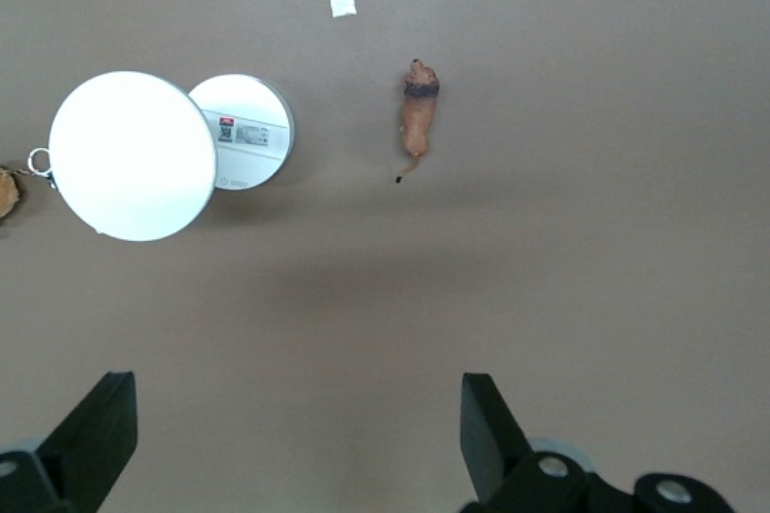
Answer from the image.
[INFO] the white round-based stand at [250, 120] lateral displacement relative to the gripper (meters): left 0.08
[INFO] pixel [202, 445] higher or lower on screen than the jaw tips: lower
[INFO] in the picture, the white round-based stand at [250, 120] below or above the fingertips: above
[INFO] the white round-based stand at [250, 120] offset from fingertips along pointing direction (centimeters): 40
